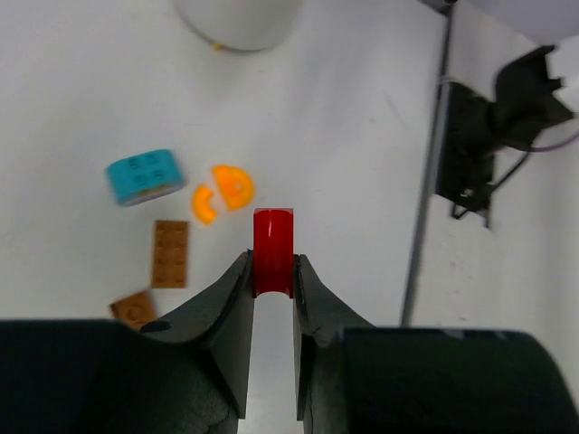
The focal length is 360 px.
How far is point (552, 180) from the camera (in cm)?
57.8
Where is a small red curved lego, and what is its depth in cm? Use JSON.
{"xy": [272, 223], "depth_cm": 13.8}
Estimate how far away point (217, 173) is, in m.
0.37
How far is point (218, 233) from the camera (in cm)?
35.7
